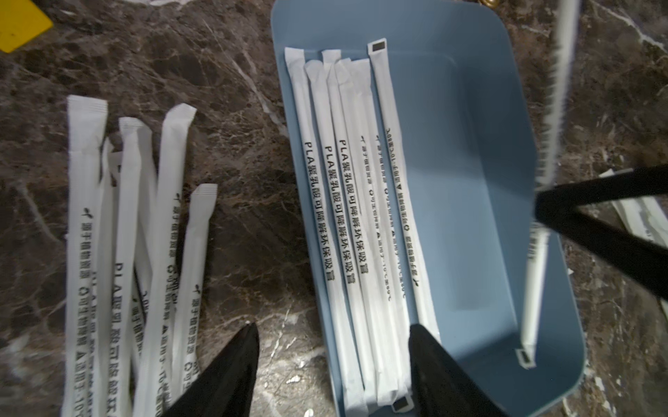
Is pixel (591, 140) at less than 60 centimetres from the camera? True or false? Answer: True
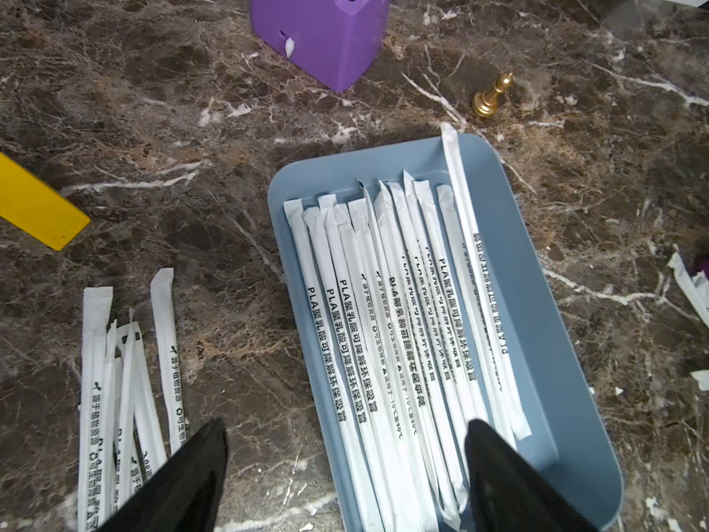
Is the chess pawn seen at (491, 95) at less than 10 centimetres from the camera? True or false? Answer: False
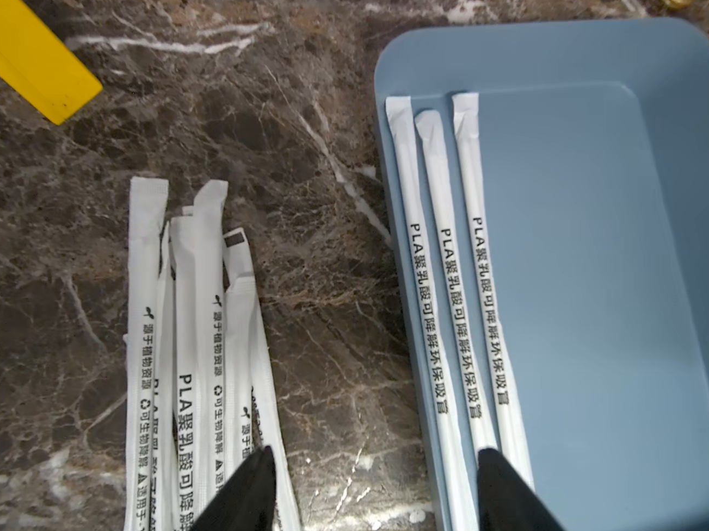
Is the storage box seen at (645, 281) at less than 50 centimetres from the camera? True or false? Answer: True
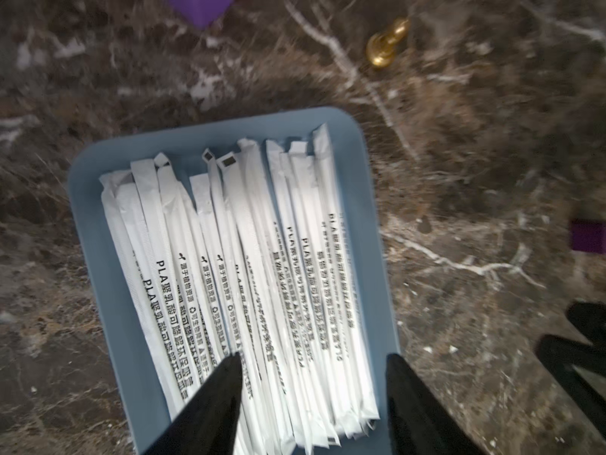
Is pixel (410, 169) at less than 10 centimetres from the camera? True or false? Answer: False
